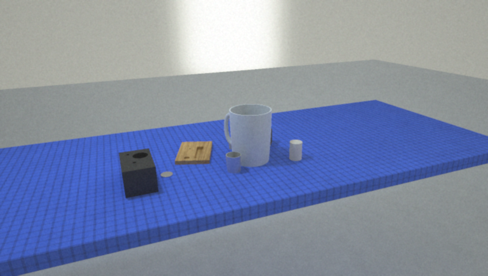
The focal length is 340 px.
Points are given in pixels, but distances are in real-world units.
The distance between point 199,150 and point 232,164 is 15 cm.
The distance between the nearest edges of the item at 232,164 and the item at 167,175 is 11 cm.
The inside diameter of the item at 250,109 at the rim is 9 cm.
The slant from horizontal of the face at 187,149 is 0°.
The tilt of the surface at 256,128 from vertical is 1°.
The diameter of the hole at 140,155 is 3 cm.
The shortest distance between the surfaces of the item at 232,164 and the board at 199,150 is 5 cm.
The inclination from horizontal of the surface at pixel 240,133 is 88°.
